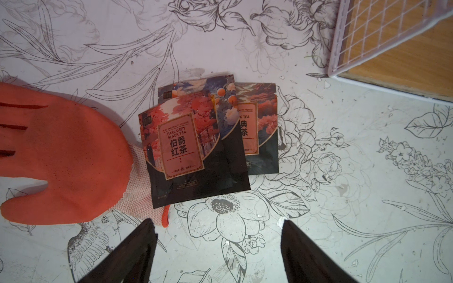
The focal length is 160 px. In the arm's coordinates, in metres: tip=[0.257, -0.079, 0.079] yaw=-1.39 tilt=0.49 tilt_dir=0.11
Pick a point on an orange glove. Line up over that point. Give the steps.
Orange glove: at (62, 144)
Spot straight below the gripper: (217, 199)
Error right in the picture: about -0.146 m
Error up in the picture: about 0.046 m
Picture right, in the arm's axes = (cos(yaw), sin(yaw)) = (cos(-1.39), sin(-1.39)) = (0.180, -0.984)
Picture up, in the arm's axes = (-sin(yaw), cos(yaw)) = (0.984, 0.180)
Move = error right * picture right + error up * picture up = -0.146 * (0.180, -0.984) + 0.046 * (0.984, 0.180) = (0.019, 0.152) m
Goal = tip + move = (0.257, -0.079) + (0.019, 0.152) = (0.276, 0.073) m
Distance to move = sqrt(0.019^2 + 0.152^2) = 0.153 m
Lined up before the move (within 0.02 m)? 0.153 >= 0.02, so no
